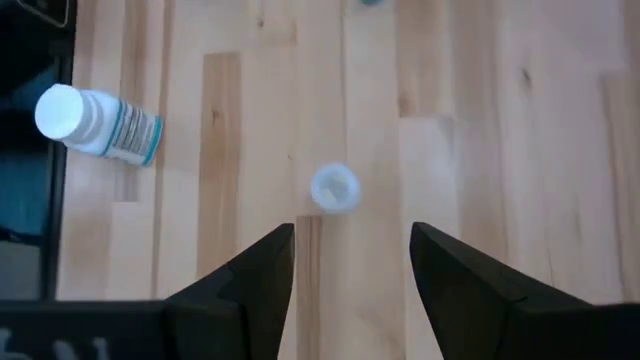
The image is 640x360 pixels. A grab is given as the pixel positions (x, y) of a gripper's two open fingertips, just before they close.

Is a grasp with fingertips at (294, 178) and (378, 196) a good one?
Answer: Yes

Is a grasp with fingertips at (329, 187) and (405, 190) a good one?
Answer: No

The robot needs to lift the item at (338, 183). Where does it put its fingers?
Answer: [[313, 215], [357, 161]]

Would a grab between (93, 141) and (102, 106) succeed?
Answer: No

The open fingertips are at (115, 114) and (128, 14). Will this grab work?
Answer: No

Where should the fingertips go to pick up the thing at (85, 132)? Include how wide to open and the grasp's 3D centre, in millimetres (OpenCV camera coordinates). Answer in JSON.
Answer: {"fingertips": [[84, 166], [111, 82]], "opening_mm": 69, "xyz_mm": [-176, -46, 251]}

